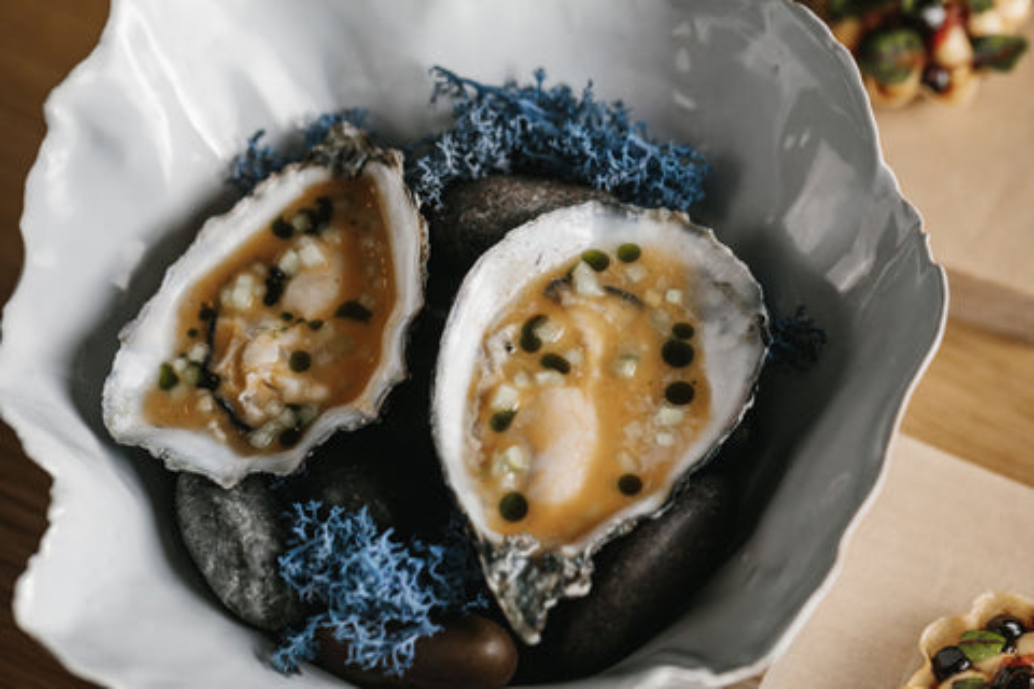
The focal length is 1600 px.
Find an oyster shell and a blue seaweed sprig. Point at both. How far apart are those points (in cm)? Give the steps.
Oyster shell: at (589, 388), depth ≈ 37.5 cm
Blue seaweed sprig: at (552, 143), depth ≈ 40.1 cm
Difference in the image plane ≈ 6.2 cm
Depth difference = 40.1 - 37.5 = 2.6 cm
Distance = √(difference in the image plane² + depth difference²) = √(6.2² + 2.6²) = 6.7 cm
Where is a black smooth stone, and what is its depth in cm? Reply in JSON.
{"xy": [636, 586], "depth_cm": 35.4}
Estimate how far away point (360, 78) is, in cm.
42.0
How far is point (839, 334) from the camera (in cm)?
37.3
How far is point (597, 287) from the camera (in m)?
0.386
